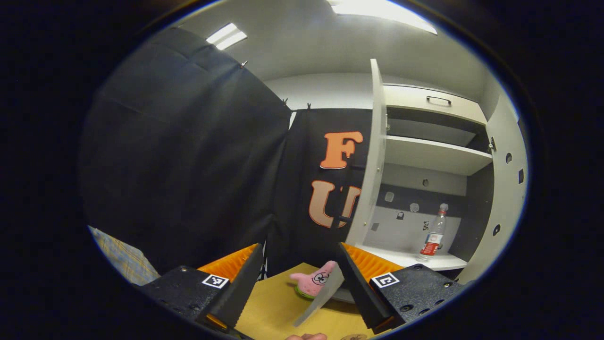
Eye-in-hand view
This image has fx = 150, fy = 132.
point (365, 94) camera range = 165.7 cm
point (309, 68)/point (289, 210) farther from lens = Point (309, 68)
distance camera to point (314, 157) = 101.4 cm
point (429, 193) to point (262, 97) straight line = 118.1 cm
